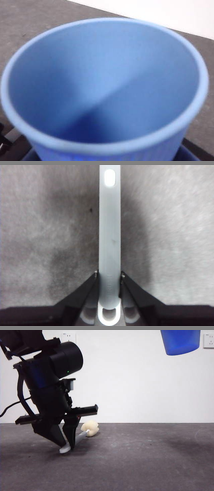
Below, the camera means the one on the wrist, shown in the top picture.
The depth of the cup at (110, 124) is 6 inches.
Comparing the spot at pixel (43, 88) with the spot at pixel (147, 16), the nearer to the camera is the spot at pixel (43, 88).
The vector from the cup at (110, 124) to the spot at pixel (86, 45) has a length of 2 inches.
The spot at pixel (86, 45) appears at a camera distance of 5 inches.
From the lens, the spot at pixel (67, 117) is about 5 inches away.
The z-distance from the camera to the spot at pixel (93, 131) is 6 inches.
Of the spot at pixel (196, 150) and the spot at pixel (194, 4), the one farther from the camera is the spot at pixel (194, 4).
